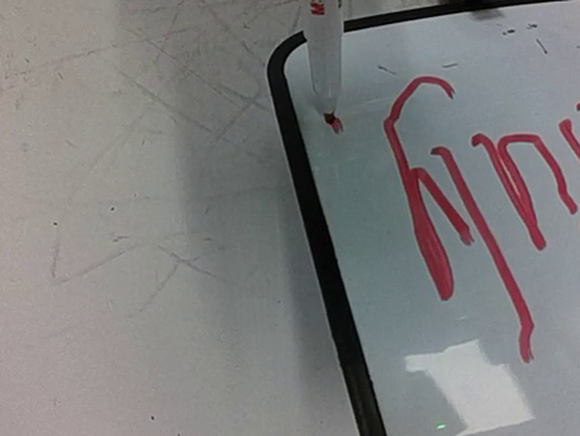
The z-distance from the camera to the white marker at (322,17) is 99 mm.
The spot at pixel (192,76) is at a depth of 187 mm.
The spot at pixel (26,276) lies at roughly 226 mm from the camera.
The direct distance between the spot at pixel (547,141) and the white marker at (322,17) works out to 80 mm.
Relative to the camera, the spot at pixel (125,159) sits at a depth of 201 mm.
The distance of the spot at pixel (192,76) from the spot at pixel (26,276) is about 146 mm.
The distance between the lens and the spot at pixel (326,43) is 106 mm.
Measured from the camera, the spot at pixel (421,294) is 109 mm away.
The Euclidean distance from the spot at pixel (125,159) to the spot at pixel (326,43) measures 128 mm.
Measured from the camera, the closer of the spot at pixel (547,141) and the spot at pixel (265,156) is the spot at pixel (547,141).
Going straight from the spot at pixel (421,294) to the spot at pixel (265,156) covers 117 mm.
